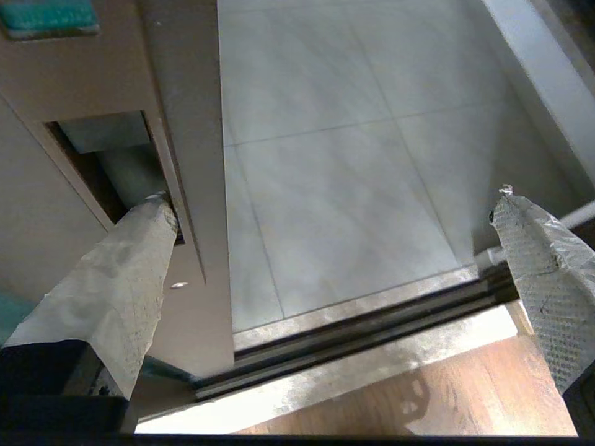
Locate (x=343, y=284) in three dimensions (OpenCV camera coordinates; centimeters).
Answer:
(14.1, 19.1, 126.6)

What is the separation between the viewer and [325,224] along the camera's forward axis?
1331 millimetres

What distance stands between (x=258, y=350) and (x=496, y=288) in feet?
2.41

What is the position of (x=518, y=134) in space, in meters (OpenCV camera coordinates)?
(0.879, -0.355, 1.601)

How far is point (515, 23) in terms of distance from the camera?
1564mm

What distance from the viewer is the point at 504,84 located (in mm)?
1682

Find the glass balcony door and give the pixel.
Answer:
[178,93]

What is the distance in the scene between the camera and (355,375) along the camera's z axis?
1.12 metres

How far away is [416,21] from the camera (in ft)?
5.77

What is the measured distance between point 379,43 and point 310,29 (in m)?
0.29

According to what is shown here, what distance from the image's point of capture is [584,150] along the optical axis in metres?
1.44

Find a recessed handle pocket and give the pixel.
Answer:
(116, 161)

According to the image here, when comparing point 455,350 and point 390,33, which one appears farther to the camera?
point 390,33

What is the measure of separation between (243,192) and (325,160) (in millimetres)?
317

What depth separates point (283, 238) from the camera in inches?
50.81

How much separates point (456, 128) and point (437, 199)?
0.34m

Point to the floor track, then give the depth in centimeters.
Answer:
(351,335), 116.8 centimeters

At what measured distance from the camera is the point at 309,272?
1.26 meters

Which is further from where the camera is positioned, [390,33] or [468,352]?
[390,33]
